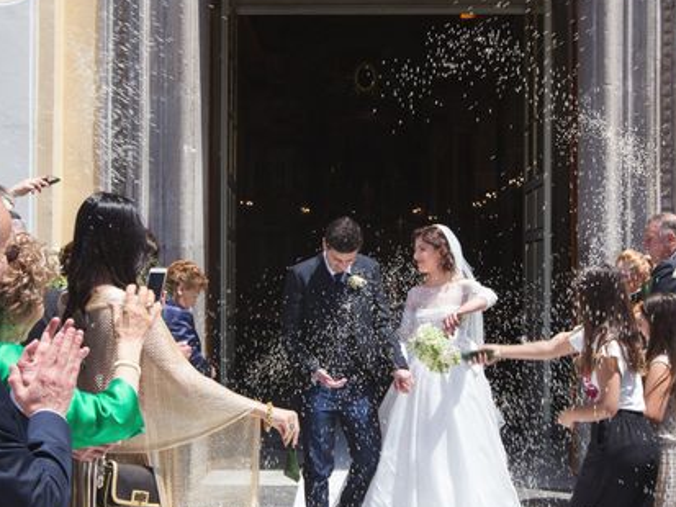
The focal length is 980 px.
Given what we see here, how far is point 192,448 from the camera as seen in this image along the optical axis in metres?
3.32

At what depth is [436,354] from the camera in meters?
5.45

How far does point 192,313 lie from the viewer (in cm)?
671

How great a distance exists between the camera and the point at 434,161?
833 inches

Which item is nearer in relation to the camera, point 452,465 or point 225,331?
point 452,465

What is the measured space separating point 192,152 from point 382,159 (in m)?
14.6

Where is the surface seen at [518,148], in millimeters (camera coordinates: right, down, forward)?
(2127, -1247, 11513)

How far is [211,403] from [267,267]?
700 inches

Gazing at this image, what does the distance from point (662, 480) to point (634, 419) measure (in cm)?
49

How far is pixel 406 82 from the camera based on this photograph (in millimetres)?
23720

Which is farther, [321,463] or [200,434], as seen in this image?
[321,463]

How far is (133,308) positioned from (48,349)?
2.62ft

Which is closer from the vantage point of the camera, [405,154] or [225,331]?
[225,331]

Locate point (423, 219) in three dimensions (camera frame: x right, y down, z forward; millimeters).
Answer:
(1843, -726, 21107)

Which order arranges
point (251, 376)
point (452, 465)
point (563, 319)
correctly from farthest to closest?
point (251, 376)
point (563, 319)
point (452, 465)

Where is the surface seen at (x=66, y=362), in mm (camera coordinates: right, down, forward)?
(-558, 224, 2011)

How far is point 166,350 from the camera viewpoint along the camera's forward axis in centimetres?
310

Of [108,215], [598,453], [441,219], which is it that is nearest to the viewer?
[108,215]

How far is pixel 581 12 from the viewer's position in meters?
7.31

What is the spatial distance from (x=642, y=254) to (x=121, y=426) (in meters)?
4.93

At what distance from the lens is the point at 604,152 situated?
707 cm

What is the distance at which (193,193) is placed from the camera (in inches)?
287

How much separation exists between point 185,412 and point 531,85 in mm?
7513
